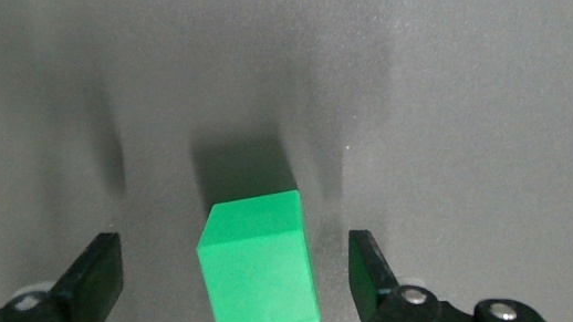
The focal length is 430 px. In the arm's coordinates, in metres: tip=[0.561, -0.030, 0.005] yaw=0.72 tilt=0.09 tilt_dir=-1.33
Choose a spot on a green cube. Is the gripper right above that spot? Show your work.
Green cube: at (260, 265)
Spot straight below the gripper: (236, 263)
Offset right in the image ≈ 0.011 m
Offset up in the image ≈ 0.014 m
Image right, in the arm's axes = (cos(yaw), sin(yaw)) = (cos(0.72), sin(0.72)) = (0.752, 0.659)
Image up, in the arm's axes = (-sin(yaw), cos(yaw)) = (-0.659, 0.752)
Move = offset right × image right + offset up × image up = 0.011 × (0.752, 0.659) + 0.014 × (-0.659, 0.752) = (-0.001, 0.018) m
New position = tip + move = (0.561, -0.030) + (-0.001, 0.018) = (0.560, -0.012) m
Length of the move = √((-0.001)² + 0.018²) = 0.018 m
Lined up (within 0.02 m)? 0.018 < 0.02, so yes
